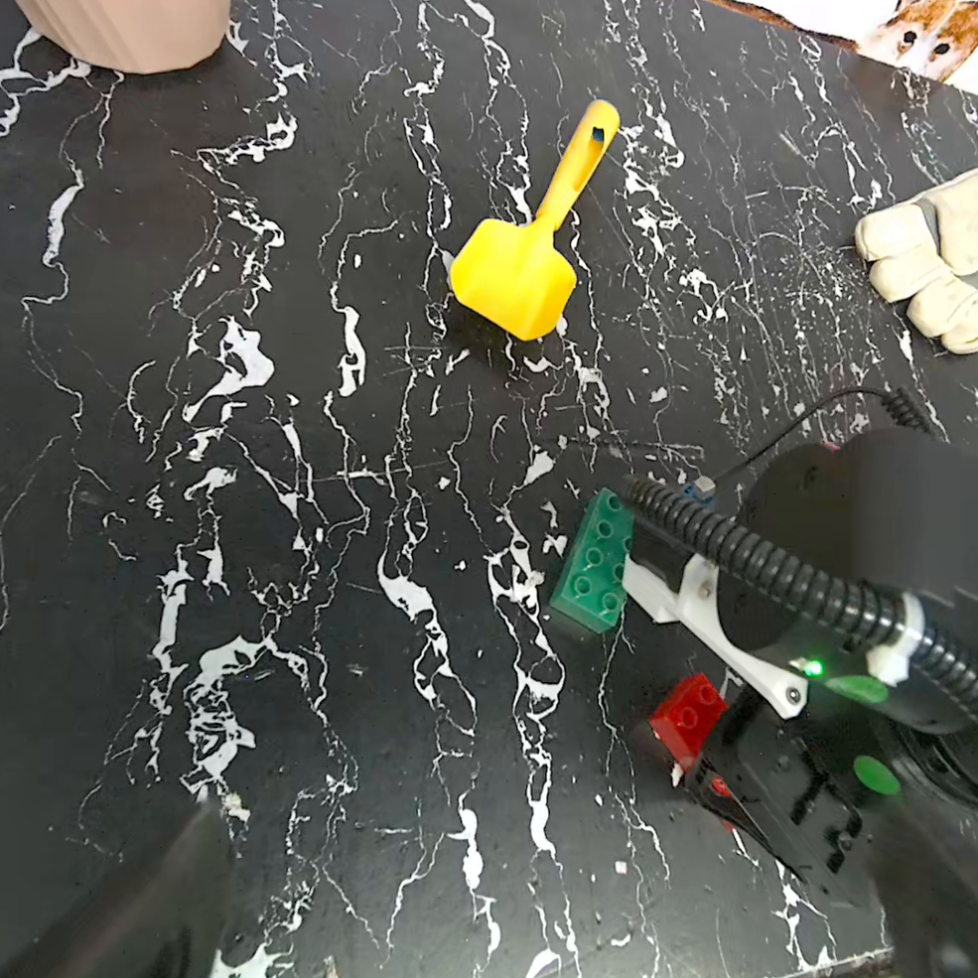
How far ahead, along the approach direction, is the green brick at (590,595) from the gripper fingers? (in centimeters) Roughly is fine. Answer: The green brick at (590,595) is 20 cm ahead.
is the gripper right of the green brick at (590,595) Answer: nope
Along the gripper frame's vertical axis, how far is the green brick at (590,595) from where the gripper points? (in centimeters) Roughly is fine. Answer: Move the gripper 12 cm down.
